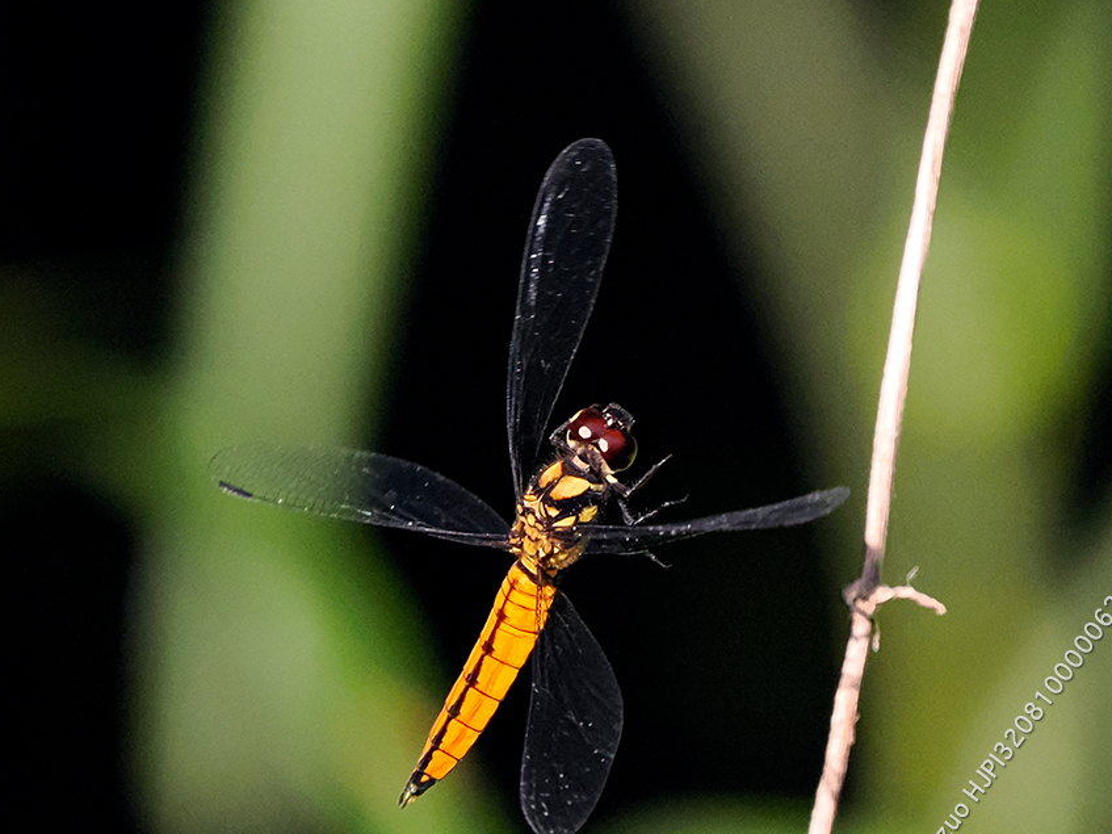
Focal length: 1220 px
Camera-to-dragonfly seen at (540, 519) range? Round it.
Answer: ~10 cm
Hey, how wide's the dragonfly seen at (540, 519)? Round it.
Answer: ~5 cm
